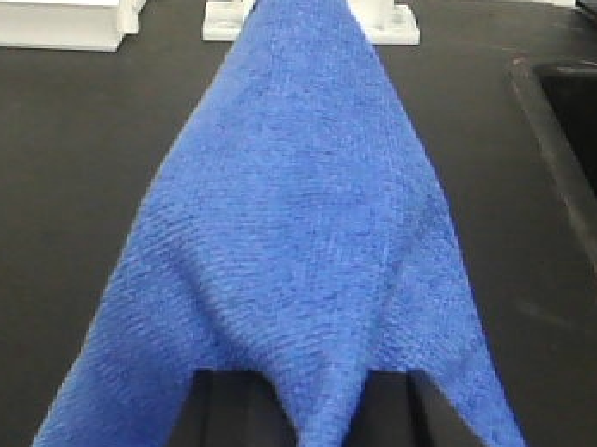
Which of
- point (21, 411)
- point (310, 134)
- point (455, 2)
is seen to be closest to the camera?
point (310, 134)

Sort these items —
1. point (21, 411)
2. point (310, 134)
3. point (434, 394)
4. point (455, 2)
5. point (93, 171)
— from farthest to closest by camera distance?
point (455, 2) → point (93, 171) → point (21, 411) → point (310, 134) → point (434, 394)

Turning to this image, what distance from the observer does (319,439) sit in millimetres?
99

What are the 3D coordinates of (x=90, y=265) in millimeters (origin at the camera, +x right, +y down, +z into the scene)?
(-128, 26, 530)

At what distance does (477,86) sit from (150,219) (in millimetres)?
683

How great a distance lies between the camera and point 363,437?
0.337 ft

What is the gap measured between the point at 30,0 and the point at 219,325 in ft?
2.407

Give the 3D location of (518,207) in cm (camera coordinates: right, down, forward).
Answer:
(15.5, -1.2, 60.0)

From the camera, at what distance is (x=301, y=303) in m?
0.115

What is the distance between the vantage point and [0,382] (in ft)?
1.450

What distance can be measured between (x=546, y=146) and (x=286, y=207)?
0.593 metres

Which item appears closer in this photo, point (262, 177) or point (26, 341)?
point (262, 177)

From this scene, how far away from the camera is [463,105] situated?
2.443 feet

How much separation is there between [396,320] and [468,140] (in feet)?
1.902

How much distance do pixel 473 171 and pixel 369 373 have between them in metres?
0.546

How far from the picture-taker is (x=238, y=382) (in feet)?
0.373

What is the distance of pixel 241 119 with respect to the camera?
139mm

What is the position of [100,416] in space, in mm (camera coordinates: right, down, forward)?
(-34, 33, 147)

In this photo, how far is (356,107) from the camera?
14.5cm

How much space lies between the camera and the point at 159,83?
76.6 centimetres

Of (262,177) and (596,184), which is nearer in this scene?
(262,177)

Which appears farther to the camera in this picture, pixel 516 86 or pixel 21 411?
pixel 516 86
